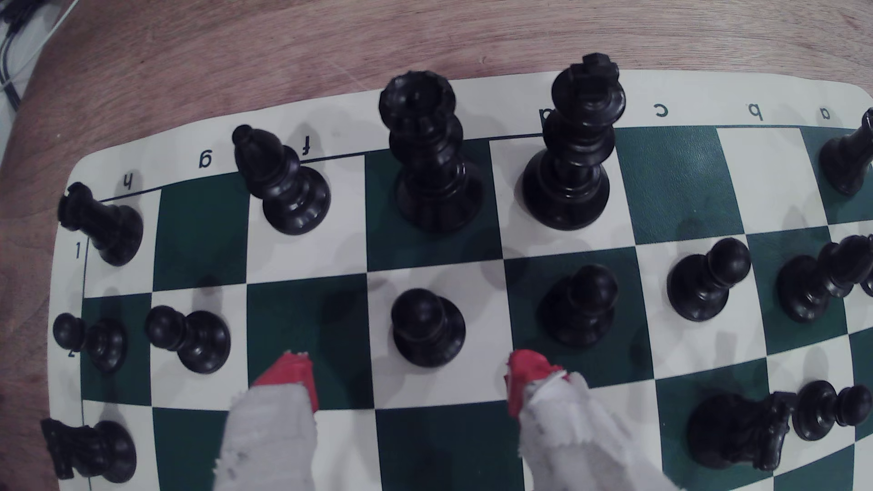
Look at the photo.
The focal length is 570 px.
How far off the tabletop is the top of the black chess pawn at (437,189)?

About 5.1cm.

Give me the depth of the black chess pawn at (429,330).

About 12.0cm.

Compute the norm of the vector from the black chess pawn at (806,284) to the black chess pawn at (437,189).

About 10.8cm.

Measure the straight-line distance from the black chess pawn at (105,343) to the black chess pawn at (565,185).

About 14.6cm.

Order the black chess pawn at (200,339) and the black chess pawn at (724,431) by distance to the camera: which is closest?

The black chess pawn at (724,431).

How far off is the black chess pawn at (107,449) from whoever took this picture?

About 12.7cm.

